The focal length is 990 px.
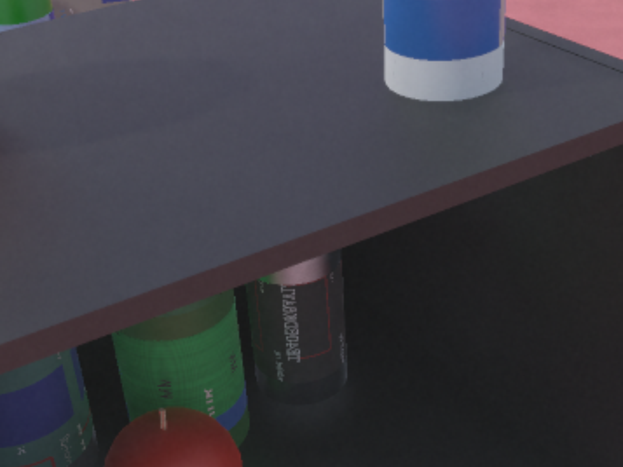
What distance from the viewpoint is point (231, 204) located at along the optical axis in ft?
0.969

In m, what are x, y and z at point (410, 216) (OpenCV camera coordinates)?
(0.030, -0.005, 0.296)

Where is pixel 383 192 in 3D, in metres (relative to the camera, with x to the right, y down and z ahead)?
(0.021, -0.012, 0.296)

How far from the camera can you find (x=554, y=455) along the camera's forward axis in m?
0.476

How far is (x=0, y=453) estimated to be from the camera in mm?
447

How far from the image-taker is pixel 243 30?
1.407 feet

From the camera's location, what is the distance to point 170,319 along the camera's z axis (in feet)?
1.431

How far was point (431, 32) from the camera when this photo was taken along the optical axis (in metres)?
0.338

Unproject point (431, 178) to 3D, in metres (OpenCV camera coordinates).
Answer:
(0.036, -0.017, 0.302)

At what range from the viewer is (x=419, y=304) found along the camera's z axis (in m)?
0.543

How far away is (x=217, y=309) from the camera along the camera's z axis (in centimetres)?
44.8

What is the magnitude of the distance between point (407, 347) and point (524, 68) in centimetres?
22.4

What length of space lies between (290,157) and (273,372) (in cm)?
21.5

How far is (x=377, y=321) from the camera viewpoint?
578mm
